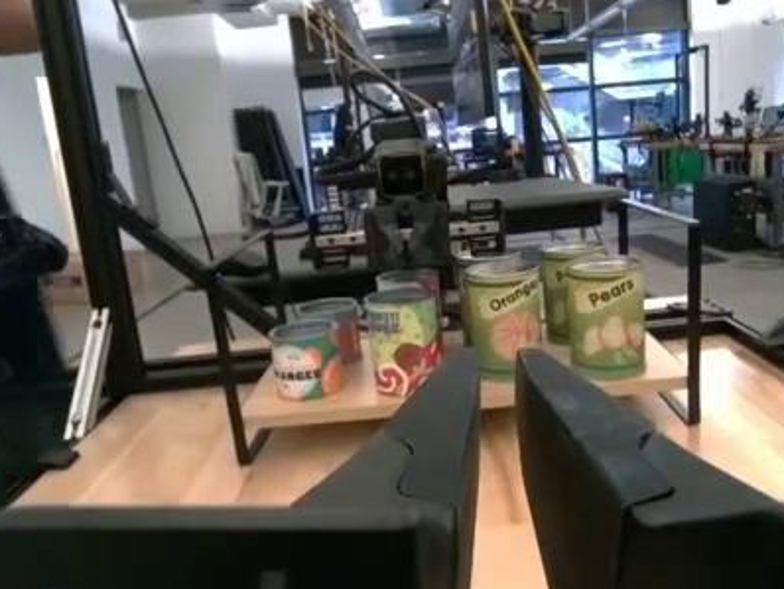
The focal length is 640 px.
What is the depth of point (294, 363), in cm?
57.3
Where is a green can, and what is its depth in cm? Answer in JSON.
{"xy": [607, 278], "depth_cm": 54.7}
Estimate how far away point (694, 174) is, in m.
5.670
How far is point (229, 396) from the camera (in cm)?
54.7
